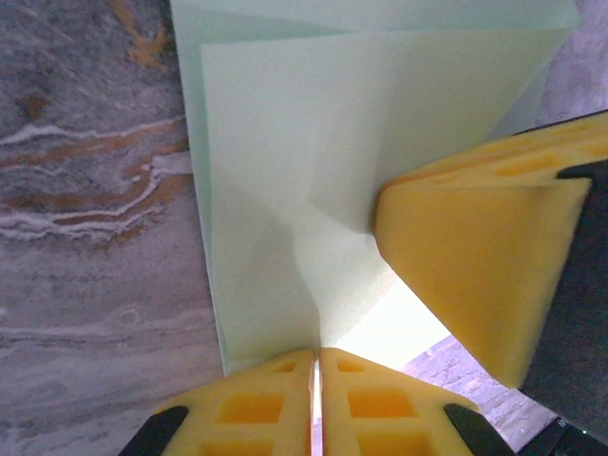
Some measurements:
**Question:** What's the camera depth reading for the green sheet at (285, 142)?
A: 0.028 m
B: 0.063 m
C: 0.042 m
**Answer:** B: 0.063 m

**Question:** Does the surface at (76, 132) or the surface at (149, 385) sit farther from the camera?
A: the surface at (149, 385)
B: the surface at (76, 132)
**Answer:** A: the surface at (149, 385)

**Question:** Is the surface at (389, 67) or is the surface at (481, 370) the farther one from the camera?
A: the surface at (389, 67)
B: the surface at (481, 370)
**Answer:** B: the surface at (481, 370)

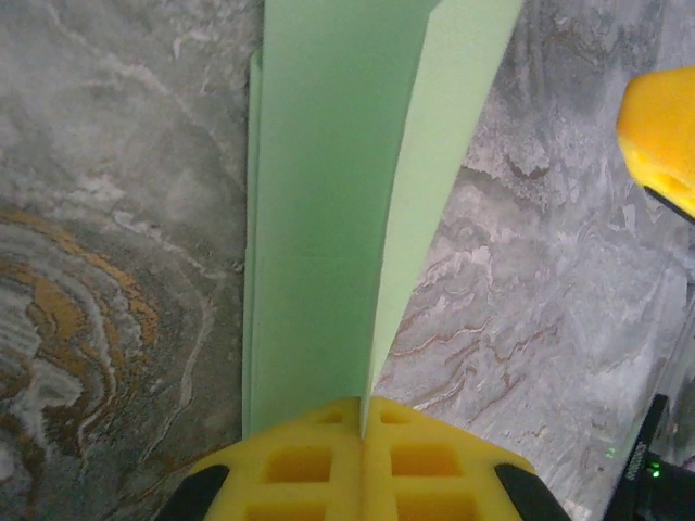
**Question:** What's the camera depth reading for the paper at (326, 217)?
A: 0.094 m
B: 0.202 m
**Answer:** A: 0.094 m

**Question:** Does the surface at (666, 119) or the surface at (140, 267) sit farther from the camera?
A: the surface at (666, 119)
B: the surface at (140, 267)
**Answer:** A: the surface at (666, 119)

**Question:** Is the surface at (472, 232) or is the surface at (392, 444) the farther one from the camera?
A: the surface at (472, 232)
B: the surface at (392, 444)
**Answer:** A: the surface at (472, 232)

